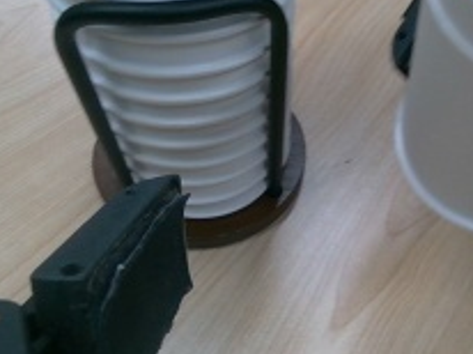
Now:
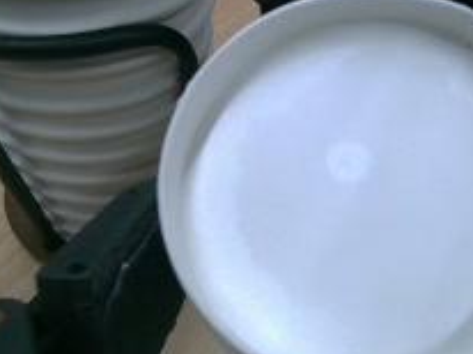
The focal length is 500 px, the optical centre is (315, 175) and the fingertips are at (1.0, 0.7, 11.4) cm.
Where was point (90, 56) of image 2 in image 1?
[194, 21]
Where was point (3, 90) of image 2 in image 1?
[112, 56]
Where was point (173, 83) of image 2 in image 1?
[261, 51]
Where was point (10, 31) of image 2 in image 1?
out of view
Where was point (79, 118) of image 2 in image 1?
[175, 83]
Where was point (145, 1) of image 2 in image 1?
out of view
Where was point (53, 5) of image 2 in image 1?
out of view
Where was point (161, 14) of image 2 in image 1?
out of view
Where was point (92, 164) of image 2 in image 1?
[182, 128]
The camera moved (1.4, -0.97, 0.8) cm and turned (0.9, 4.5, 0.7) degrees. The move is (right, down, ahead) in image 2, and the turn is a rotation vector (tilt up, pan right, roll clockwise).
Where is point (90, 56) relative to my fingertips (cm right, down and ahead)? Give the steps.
In image 1: (194, 21)
Lens distortion: small
Corrected for the turn = (194, 21) rotated by (-0.9, -4.5, -0.7) degrees = (150, 28)
Shift in x = 150 - 90 = 60 px
Pixels from centre = 150 - 315 = -165 px
Depth = (focal length * move right - pixels from centre * move ahead) / shift = (500 * 1.4 - (-165) * 0.8) / 60 = (700 - (-132)) / 60 = 832 / 60 = 13.9 cm
Right of the camera = (x - centre x) * depth / focal length = (90 - 315) * 13.9 / 500 = -6.3 cm
Down from the camera = (y - centre y) * depth / focal length = (56 - 175) * 13.9 / 500 = -3.3 cm
Offset = (right, down, depth) - fingertips = (-6.3, -3.3, 13.9) - (1.0, 0.7, 11.4) = (-7.3, -4.0, 2.5) cm
If I closed now, would that point be between the fingertips? no
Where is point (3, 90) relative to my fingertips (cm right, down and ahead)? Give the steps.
In image 1: (112, 56)
Lens distortion: small
Corrected for the turn = (112, 56) rotated by (-0.9, -4.5, -0.7) degrees = (64, 63)
Shift in x = 64 - 3 = 61 px
Pixels from centre = 64 - 315 = -251 px
Depth = (focal length * move right - pixels from centre * move ahead) / shift = (500 * 1.4 - (-251) * 0.8) / 61 = (700 - (-200.8)) / 61 = 900.8 / 61 = 14.8 cm
Right of the camera = (x - centre x) * depth / focal length = (3 - 315) * 14.8 / 500 = -9.2 cm
Down from the camera = (y - centre y) * depth / focal length = (90 - 175) * 14.8 / 500 = -2.5 cm
Offset = (right, down, depth) - fingertips = (-9.2, -2.5, 14.8) - (1.0, 0.7, 11.4) = (-10.2, -3.2, 3.4) cm
If I closed now, would that point be between the fingertips? no
